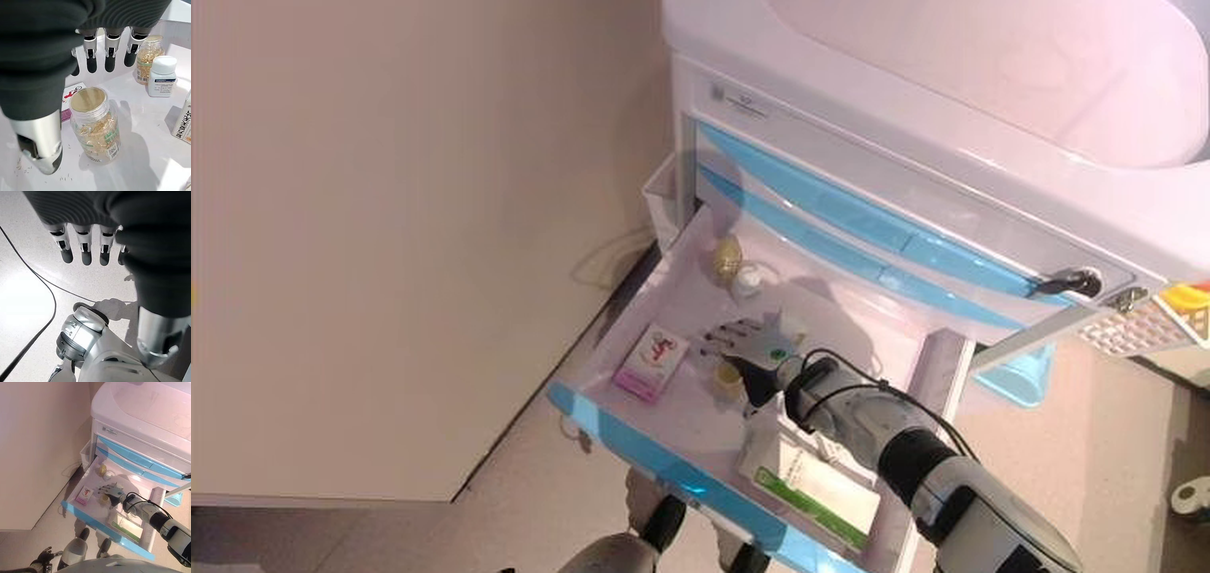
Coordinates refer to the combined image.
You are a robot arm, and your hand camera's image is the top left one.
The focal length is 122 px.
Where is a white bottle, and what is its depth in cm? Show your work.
Pixel: (163, 76)
Opposite edges: (160, 97), (165, 55)
Apparent span = √((165 - 160)² + (97 - 55)²) = 42 px
Physical span ≈ 7.8 cm
Distance from the camera = focal length × physical span / apparent span = 122 × 7.8 / 42 = 22.7 cm
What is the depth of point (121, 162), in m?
0.163
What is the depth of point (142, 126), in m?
0.199
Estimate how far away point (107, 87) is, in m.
0.287
